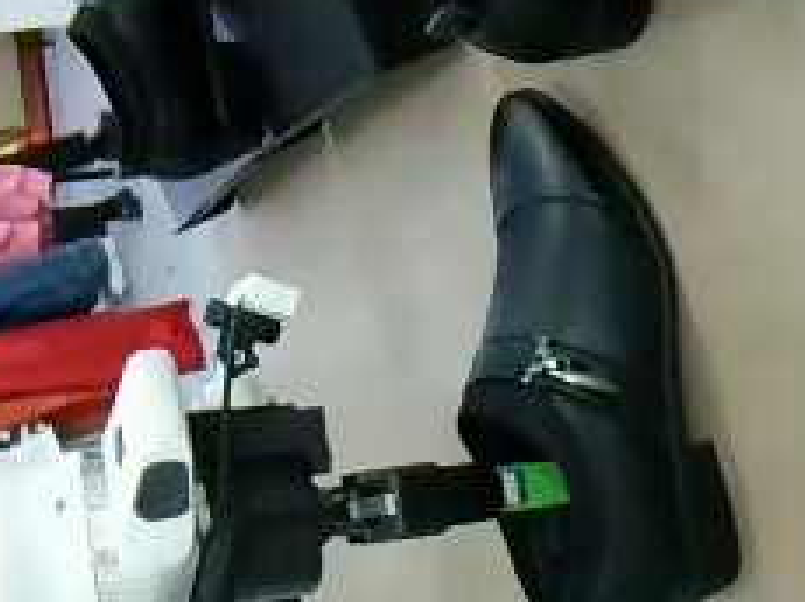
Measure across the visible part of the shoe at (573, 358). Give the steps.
Actual span ≈ 10.1 cm
Edges: (466, 385), (677, 334)
Span in the image = sqrt((677 - 466)^2 + (385 - 334)^2) = 217 px
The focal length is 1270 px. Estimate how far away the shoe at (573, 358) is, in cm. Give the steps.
Depth = focal length * actual span / span in the image = 1270 * 10.1 / 217 = 59.1 cm
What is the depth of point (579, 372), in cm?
57.4
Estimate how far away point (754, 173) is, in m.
0.542
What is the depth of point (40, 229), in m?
2.126
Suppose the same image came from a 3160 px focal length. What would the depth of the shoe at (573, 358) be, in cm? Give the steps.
Depth = focal length * actual span / span in the image = 3160 * 10.1 / 217 = 147.1 cm
